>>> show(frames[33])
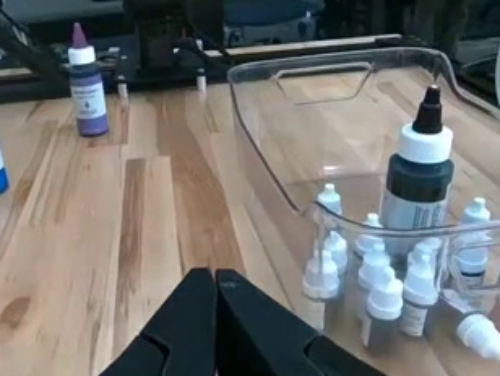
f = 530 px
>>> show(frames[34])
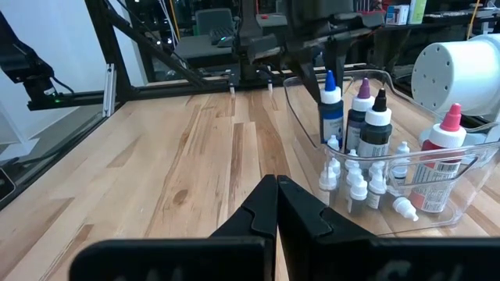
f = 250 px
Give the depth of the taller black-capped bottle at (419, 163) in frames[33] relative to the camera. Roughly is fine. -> roughly 31cm
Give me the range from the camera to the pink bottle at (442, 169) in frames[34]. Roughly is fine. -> roughly 24cm
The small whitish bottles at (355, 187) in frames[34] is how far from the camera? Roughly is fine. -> roughly 27cm
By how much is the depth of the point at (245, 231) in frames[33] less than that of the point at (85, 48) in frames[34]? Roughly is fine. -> 222cm
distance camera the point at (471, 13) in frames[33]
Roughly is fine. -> roughly 320cm
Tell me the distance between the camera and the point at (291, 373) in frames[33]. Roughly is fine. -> roughly 6cm
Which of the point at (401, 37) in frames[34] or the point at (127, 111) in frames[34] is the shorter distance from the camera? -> the point at (127, 111) in frames[34]
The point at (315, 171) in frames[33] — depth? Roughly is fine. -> roughly 49cm
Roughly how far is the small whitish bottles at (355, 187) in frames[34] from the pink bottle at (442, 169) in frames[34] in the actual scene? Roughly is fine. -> roughly 8cm
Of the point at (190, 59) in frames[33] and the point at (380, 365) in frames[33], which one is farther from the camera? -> the point at (190, 59) in frames[33]
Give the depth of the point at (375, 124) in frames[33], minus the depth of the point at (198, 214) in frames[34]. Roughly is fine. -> 28cm
